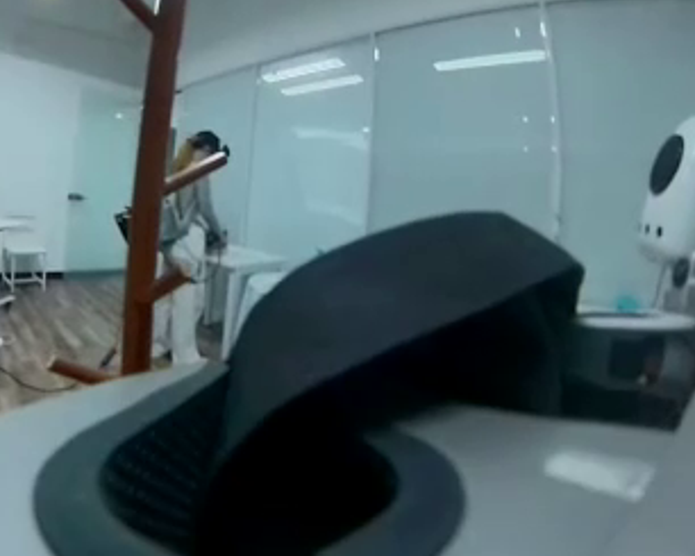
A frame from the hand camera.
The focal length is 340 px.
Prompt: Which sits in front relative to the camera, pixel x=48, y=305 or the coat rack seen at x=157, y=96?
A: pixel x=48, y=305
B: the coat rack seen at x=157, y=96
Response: B

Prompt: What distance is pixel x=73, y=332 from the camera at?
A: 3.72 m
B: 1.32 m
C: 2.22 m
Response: C

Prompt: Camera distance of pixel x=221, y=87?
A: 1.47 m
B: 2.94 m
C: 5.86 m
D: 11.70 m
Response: B

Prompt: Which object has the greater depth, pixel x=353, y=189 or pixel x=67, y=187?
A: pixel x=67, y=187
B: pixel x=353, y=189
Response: A

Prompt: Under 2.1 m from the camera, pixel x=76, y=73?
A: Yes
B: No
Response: B

